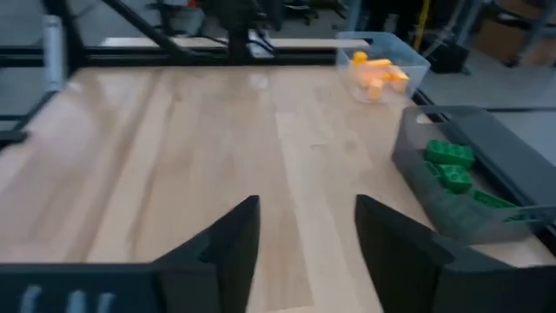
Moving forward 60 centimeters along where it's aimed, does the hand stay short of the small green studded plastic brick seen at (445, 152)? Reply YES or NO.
NO.
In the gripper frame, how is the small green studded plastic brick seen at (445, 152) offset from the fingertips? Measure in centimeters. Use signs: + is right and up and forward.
(+24.0, -8.3, +30.1)
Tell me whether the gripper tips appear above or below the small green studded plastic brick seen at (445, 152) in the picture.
Below.
